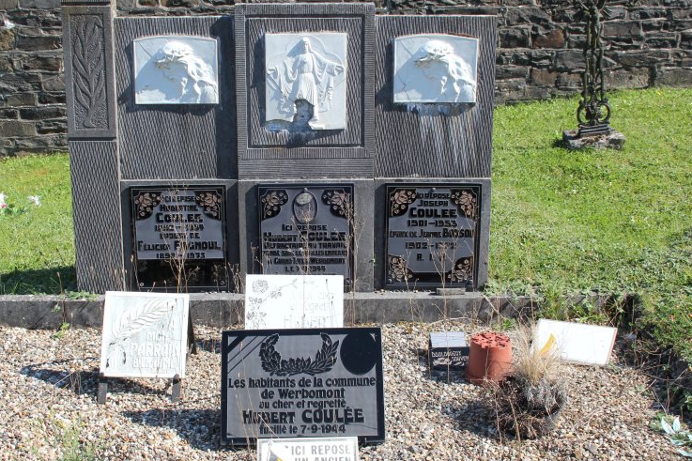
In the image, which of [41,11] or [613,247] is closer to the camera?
[613,247]

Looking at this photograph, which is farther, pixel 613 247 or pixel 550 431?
pixel 613 247

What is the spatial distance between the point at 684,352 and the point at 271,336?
2.40 m

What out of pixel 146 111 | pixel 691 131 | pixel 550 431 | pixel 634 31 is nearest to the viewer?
pixel 550 431

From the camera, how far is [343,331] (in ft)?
14.0

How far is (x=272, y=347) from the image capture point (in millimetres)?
4260

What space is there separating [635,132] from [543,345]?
4688mm

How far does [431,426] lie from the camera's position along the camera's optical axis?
443 cm

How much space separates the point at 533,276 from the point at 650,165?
9.33ft

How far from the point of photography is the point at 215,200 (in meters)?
5.84

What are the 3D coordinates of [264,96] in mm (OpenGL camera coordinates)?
(-550, 903, -5729)

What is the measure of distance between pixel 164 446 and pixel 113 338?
3.00 feet

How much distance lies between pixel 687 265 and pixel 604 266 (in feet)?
1.81

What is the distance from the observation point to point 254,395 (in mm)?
4222

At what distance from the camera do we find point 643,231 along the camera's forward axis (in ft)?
22.2

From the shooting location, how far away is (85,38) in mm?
5628

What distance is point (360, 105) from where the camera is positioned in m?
5.78

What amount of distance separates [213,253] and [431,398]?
1.98 m

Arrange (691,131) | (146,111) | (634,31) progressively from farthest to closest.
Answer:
(634,31) > (691,131) > (146,111)

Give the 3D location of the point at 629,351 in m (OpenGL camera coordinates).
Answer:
(1.72, -0.74, -5.26)

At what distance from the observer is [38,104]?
406 inches

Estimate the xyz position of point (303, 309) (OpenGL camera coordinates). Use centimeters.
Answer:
(-26, -49, -526)

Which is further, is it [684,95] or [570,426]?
[684,95]
